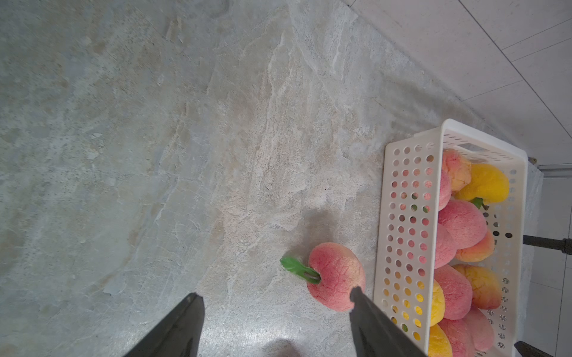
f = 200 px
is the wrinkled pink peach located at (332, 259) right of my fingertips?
yes
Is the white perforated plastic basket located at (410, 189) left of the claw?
no
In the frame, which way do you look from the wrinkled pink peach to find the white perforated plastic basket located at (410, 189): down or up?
up
